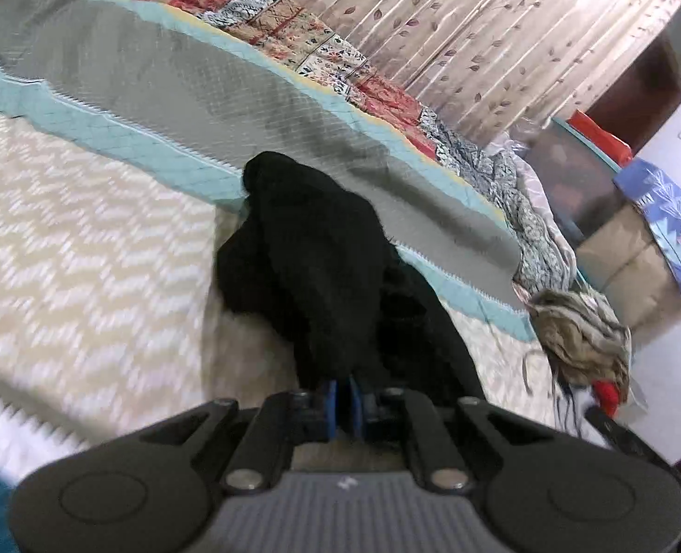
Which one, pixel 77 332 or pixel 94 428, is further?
pixel 77 332

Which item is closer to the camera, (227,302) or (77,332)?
(77,332)

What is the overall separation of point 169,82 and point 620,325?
946mm

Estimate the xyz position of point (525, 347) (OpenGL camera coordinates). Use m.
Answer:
(0.368, -0.138, -0.607)

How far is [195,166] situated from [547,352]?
0.72 m

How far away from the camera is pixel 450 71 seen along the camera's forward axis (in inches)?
45.14

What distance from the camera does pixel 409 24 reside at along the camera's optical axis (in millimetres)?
1002

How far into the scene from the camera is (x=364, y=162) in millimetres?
608

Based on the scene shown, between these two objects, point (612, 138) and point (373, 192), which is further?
point (612, 138)

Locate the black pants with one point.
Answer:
(320, 273)

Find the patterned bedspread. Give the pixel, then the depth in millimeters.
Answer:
[83,236], 230 millimeters

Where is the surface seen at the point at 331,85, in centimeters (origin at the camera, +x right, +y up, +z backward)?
(-2.1, 42.0, -67.8)

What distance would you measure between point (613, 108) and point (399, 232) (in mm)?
1605

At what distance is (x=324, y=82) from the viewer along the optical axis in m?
0.68

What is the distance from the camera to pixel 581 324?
23.41 inches

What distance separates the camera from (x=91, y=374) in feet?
0.58

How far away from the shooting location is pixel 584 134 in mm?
1061

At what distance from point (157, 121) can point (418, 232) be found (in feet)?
1.58

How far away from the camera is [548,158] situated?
46.31 inches
